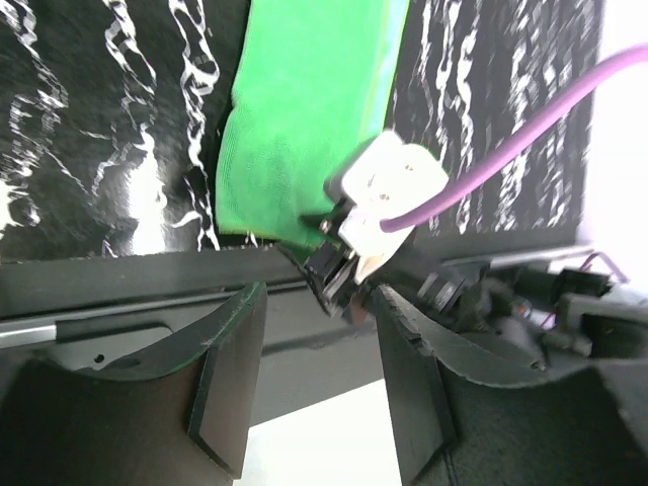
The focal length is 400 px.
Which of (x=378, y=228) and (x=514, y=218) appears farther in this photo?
(x=514, y=218)

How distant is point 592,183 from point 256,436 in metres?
0.756

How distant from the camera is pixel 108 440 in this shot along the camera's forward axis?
48mm

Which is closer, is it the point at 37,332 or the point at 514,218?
the point at 37,332

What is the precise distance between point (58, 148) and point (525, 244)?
0.627m

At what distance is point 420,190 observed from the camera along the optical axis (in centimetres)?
19.1

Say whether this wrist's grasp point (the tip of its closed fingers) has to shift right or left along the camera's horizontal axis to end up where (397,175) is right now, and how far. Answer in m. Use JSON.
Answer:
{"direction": "right", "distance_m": 0.036}

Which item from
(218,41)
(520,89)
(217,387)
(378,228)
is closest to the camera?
(217,387)

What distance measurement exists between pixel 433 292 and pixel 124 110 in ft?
0.771

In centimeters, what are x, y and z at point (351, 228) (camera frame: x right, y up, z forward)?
(1.2, 0.9, 18.6)

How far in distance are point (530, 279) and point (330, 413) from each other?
1.150 ft

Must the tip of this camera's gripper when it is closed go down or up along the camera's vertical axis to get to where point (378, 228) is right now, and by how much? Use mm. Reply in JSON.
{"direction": "up", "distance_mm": 28}

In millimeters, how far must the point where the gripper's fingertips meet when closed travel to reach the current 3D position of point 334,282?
86

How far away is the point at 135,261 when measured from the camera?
281 millimetres

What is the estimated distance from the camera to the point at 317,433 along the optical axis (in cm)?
40.2

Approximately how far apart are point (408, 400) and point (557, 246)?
72.9 centimetres

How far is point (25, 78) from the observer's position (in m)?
0.231

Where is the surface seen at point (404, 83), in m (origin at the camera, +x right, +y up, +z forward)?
(0.084, 0.173, 0.417)

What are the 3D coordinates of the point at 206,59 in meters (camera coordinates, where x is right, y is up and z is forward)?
(-0.089, 0.139, 0.291)

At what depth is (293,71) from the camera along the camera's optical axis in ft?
1.076

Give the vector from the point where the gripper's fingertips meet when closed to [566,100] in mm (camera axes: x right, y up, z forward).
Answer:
(116, 88, 35)

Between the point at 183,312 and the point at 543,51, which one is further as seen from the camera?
the point at 543,51

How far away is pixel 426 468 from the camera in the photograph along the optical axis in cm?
8.4

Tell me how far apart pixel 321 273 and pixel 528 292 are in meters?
0.438

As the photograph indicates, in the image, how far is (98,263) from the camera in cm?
26.8

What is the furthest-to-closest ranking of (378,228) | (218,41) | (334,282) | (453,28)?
(453,28) > (218,41) > (334,282) > (378,228)

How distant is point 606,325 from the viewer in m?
0.208
